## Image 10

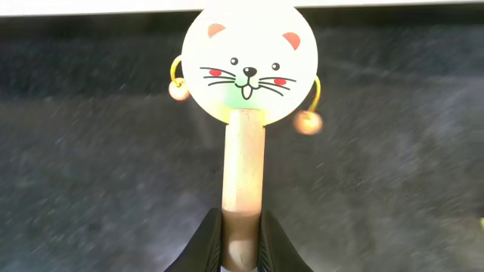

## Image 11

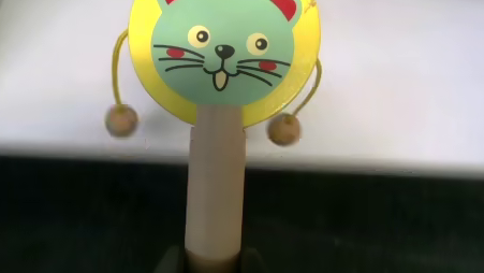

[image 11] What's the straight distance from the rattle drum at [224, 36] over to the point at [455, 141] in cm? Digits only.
19.3
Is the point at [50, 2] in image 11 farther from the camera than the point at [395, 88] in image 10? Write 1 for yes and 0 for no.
0
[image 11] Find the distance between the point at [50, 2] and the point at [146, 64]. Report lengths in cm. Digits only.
16.5
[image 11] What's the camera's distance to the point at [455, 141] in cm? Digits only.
22.6
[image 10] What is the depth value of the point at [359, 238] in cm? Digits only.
22.6
